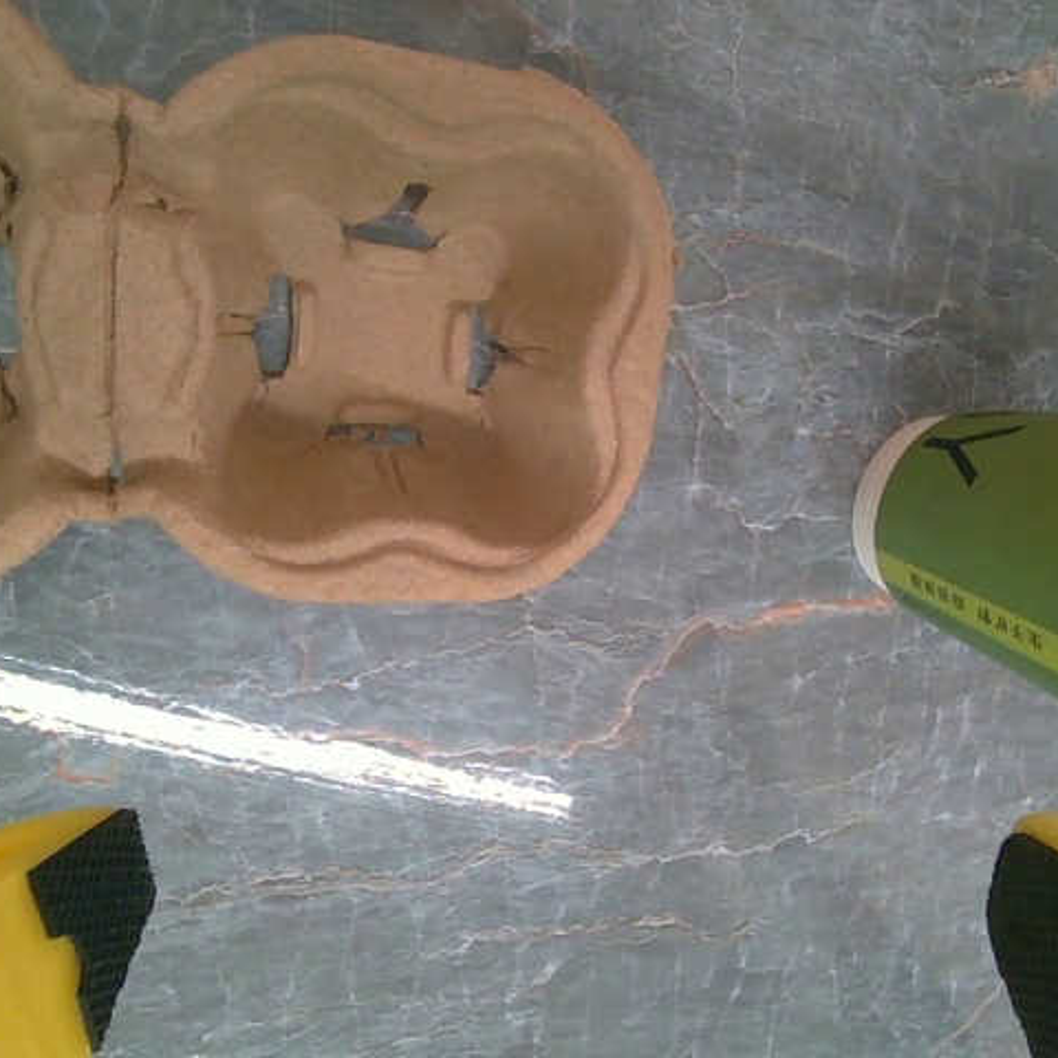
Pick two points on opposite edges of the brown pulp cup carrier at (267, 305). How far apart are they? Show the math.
Physical size ≈ 9.7 cm
Edge pixels: (267, 45), (267, 591)
Size in the image = 591 − 45 = 546 px
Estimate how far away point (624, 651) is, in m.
0.254
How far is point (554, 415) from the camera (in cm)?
19.6
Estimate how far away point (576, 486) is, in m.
0.194
